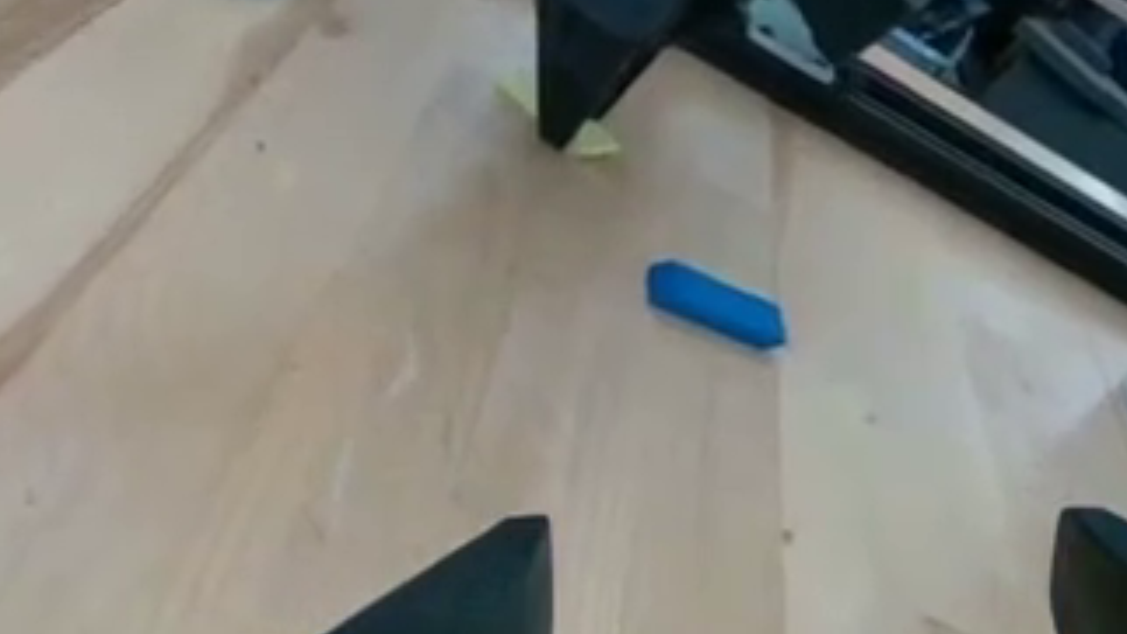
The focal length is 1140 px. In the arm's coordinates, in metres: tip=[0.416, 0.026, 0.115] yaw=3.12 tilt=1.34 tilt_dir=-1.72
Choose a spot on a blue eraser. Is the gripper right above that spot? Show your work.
Blue eraser: pixel (698, 299)
Going straight down, the gripper lands: below the image
Gap right in the image ≈ 0.051 m
Gap up in the image ≈ 0.239 m
Image right, in the arm's axes = (cos(yaw), sin(yaw)) = (cos(3.12), sin(3.12)) = (-1.000, 0.022)
Image up, in the arm's axes = (-sin(yaw), cos(yaw)) = (-0.022, -1.000)
Move = gap right × image right + gap up × image up = 0.051 × (-1.000, 0.022) + 0.239 × (-0.022, -1.000) = (-0.056, -0.238) m
New position = tip + move = (0.416, 0.026) + (-0.056, -0.238) = (0.360, -0.212) m
Distance to move = √((-0.056)² + (-0.238)²) = 0.244 m
Lined up (within 0.02 m)? 0.244 ≥ 0.02, so no
